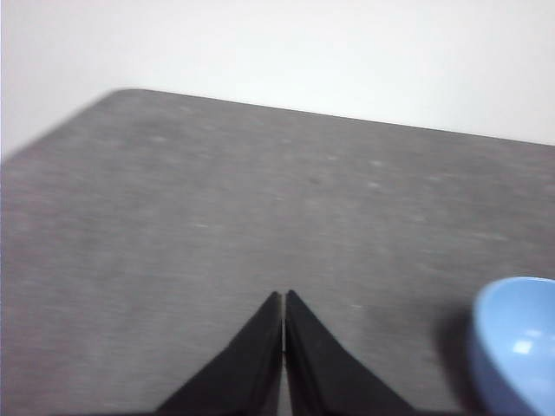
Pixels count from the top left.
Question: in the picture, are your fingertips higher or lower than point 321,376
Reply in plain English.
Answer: In the picture, the fingertips appear higher than point 321,376.

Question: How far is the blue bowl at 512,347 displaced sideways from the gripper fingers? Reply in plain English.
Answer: Should be 164 millimeters right.

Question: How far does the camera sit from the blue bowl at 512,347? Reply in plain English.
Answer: Depth: 285 millimeters.

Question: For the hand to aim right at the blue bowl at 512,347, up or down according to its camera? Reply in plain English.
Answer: Down in the wrist-cam view.

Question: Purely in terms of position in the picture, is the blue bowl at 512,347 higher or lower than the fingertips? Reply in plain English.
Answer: In the picture, the blue bowl at 512,347 appears lower than the fingertips.

